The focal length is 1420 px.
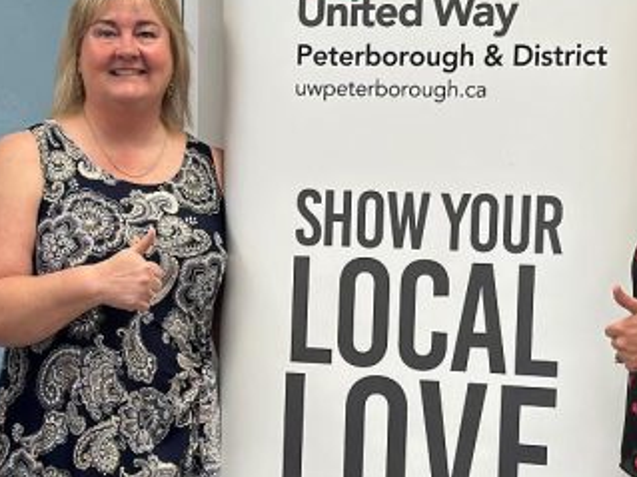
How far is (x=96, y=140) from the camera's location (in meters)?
2.34

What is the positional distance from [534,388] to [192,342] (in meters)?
0.56

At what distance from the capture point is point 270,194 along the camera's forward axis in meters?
2.36

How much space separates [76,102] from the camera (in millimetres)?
2388

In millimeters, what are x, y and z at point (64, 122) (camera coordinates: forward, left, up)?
(2355, 424, 194)

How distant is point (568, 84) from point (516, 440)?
58cm

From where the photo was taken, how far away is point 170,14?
2356 mm

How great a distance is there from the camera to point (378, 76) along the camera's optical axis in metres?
2.34

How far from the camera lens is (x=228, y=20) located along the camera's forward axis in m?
2.41

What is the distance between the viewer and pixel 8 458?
7.43 feet

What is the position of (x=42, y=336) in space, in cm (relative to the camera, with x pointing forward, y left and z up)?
(220, 43, -15)

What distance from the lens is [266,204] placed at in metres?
2.37

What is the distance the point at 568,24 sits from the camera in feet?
7.52

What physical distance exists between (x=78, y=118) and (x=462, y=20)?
2.14ft

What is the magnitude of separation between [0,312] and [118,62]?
450 millimetres

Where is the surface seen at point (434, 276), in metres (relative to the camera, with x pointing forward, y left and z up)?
(2.34, -0.19, -0.06)

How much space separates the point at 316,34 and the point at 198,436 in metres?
0.69

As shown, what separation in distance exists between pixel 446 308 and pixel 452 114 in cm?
32
